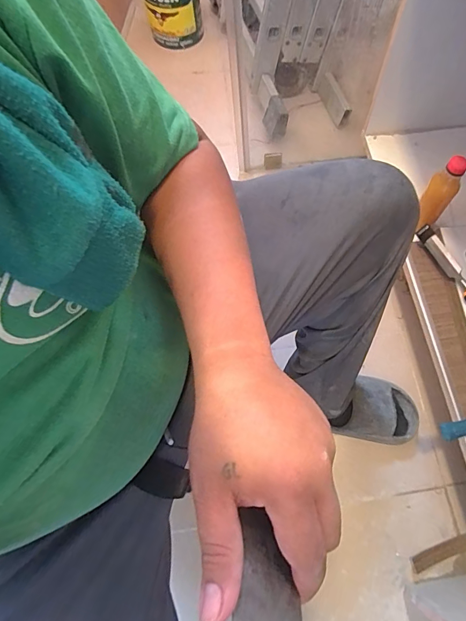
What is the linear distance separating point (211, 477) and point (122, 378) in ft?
0.39

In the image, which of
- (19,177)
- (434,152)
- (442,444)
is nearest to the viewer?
(19,177)

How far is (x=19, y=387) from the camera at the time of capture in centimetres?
25.9

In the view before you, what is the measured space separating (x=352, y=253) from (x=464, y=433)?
1.165 feet

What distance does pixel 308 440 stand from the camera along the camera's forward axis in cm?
22.3

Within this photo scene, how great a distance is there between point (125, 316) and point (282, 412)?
5.84 inches

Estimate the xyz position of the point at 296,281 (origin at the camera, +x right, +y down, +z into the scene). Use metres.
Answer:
(0.070, -0.033, 0.412)

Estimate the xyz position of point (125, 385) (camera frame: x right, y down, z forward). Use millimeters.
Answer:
(-81, 57, 313)

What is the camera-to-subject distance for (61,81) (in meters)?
0.20

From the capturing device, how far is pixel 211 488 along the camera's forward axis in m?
0.22

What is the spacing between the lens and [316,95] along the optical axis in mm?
1119

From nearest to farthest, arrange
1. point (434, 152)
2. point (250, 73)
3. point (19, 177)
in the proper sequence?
point (19, 177) → point (434, 152) → point (250, 73)

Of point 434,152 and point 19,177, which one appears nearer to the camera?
point 19,177

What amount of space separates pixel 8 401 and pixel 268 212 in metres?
0.29

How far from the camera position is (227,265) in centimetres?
29.2

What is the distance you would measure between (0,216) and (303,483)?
0.630 ft

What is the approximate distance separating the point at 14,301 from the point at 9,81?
0.11 m

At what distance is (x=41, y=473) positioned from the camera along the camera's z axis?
0.917 ft

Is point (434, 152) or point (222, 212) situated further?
point (434, 152)

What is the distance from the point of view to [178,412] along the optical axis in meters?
0.42

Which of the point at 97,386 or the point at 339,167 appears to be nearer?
the point at 97,386

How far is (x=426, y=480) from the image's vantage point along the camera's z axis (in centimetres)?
71.2

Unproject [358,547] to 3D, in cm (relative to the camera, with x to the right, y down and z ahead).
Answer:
(22.4, 41.4, 68.5)
